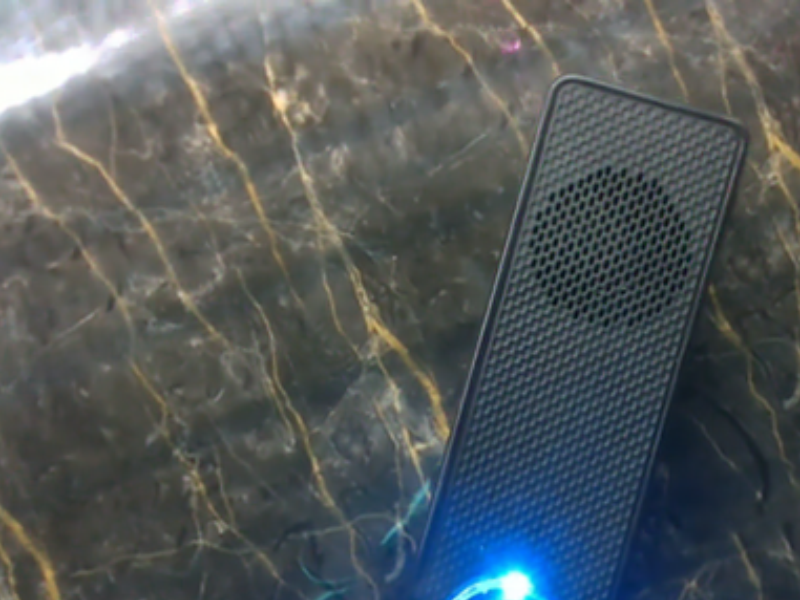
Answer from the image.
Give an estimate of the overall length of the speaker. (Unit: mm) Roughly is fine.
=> 134 millimeters
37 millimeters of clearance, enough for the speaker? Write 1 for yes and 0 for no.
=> 0
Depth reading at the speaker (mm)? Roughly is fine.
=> 257 millimeters
